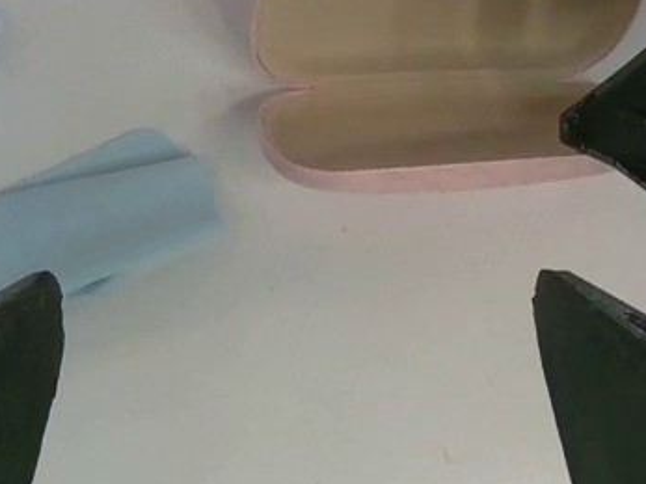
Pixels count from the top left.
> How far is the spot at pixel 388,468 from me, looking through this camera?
approx. 0.304 m
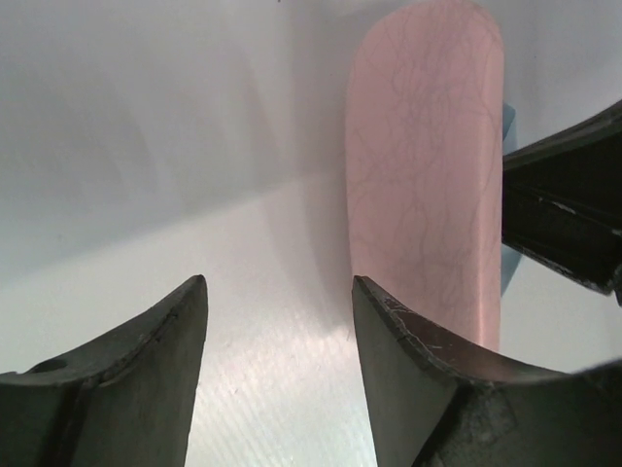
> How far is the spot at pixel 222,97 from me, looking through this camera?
approx. 0.171 m
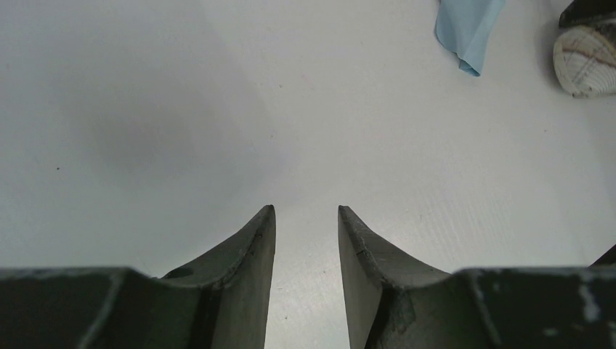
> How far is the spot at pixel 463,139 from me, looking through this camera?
approx. 0.247 m
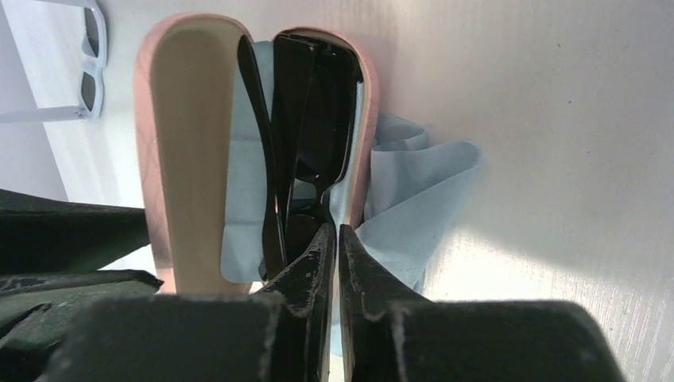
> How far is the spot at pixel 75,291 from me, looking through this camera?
approx. 0.130 m
